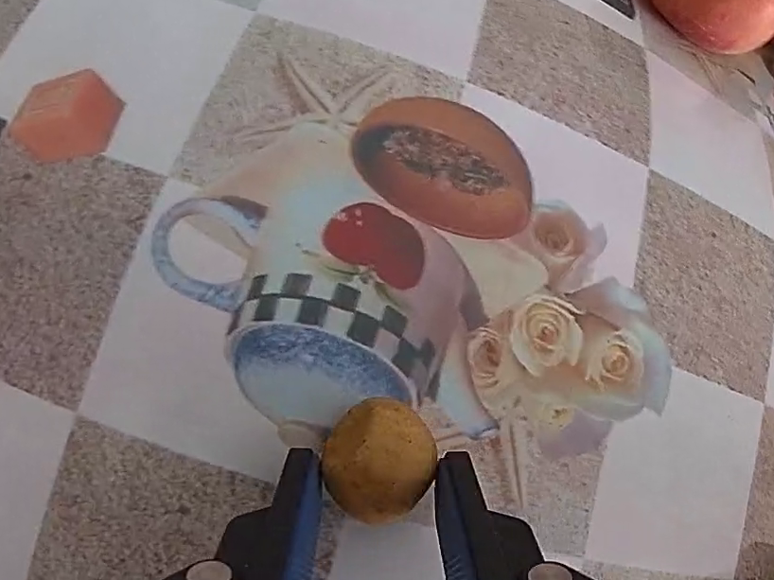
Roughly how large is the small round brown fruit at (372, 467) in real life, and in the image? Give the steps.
Actual span ≈ 2.5 cm
Edges: (337, 503), (421, 419)
Apparent span = √((421 - 337)² + (503 - 419)²) = 119 px
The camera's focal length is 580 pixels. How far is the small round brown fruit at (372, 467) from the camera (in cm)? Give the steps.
Distance = focal length · actual span / apparent span = 580 · 2.5 / 119 = 12.2 cm
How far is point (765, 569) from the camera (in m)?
0.151
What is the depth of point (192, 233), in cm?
13.3
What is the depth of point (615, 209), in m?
0.165
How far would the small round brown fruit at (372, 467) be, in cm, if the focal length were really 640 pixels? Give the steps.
Distance = focal length · actual span / apparent span = 640 · 2.5 / 119 = 13.4 cm
